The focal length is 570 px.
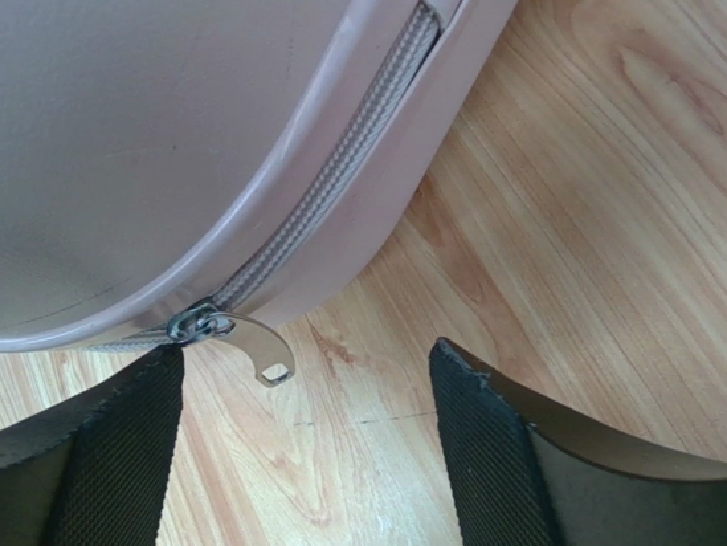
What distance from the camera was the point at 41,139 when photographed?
0.08 metres

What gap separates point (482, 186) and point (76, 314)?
0.16 meters

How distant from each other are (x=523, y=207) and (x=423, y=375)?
7.5 cm

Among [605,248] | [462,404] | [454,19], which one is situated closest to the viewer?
[462,404]

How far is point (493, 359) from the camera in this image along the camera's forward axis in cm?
22.0

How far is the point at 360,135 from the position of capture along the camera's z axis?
0.13 metres

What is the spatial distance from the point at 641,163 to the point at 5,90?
0.21 meters

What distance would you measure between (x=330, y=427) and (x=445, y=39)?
0.516 ft

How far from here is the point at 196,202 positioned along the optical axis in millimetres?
108

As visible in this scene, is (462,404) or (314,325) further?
(314,325)

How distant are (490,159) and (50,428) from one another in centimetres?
18.9

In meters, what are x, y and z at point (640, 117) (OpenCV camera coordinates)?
(0.100, -0.057, 0.218)

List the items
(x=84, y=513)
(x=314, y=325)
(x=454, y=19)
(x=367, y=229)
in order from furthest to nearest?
(x=314, y=325) → (x=367, y=229) → (x=454, y=19) → (x=84, y=513)

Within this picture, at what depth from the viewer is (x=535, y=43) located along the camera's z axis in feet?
0.76

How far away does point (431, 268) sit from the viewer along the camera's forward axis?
23.1 cm

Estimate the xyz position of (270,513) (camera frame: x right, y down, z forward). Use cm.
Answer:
(-3.9, 10.1, 23.6)

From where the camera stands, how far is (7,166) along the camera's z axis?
0.08m

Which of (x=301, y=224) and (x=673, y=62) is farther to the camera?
(x=673, y=62)

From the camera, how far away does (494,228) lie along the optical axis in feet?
0.74

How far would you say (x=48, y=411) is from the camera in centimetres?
9.0

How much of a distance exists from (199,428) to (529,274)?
0.508 ft

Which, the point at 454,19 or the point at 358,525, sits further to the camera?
the point at 358,525

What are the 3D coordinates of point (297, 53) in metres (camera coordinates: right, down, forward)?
(-0.012, -0.039, 0.101)
